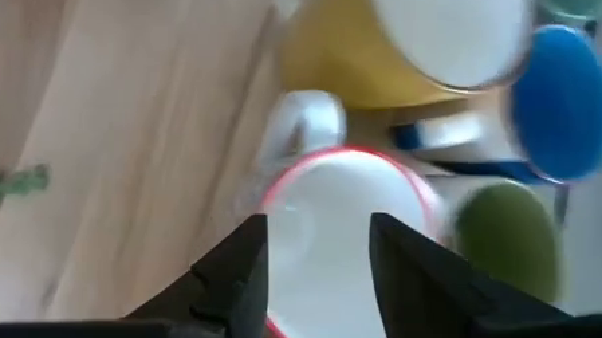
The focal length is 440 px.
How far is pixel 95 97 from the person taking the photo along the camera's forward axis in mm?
271

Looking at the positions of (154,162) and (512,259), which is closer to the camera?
(512,259)

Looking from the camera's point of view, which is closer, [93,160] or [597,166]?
[597,166]

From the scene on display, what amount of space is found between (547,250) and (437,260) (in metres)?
0.199

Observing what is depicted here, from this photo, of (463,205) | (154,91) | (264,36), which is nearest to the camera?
(463,205)

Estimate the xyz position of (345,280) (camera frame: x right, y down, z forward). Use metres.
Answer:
(0.018, 0.045, 0.177)

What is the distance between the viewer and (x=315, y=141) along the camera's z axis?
0.584ft

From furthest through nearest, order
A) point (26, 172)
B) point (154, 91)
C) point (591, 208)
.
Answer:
point (591, 208) → point (154, 91) → point (26, 172)

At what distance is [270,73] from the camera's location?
321 millimetres

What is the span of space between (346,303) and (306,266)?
0.074ft

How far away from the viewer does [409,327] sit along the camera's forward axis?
0.270 feet

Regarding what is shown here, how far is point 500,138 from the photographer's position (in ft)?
0.735

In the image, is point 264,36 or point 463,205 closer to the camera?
point 463,205

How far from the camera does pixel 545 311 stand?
0.063 metres

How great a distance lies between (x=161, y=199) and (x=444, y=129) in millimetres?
181

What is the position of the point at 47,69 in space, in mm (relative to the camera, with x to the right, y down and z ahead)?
(-157, -62, 259)

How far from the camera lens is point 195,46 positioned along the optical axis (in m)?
0.298

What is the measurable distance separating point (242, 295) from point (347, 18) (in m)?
0.150

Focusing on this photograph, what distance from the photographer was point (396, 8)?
6.72 inches

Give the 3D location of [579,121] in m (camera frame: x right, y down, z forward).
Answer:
(0.159, -0.027, 0.253)

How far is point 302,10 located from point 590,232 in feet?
6.487

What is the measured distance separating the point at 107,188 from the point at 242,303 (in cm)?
23.8

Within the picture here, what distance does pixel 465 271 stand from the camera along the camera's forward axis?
0.075 meters
